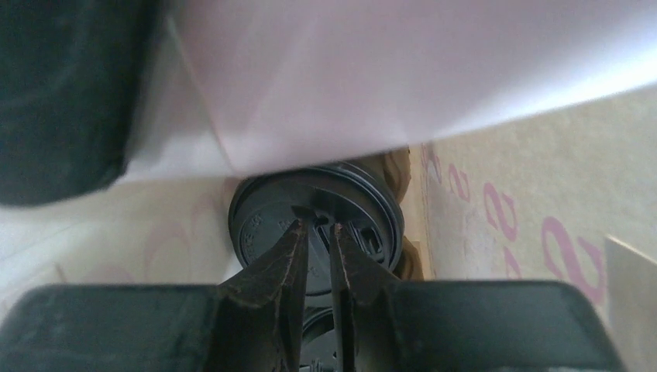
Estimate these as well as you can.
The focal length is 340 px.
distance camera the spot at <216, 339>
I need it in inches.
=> ~1.5in
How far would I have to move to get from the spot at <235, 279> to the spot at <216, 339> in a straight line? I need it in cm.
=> ~4.7cm
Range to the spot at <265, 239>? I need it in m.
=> ~0.176m
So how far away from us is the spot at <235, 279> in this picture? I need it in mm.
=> ~84mm
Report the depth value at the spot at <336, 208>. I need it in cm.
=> ~15.9cm
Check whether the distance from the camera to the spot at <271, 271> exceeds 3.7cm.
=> Yes
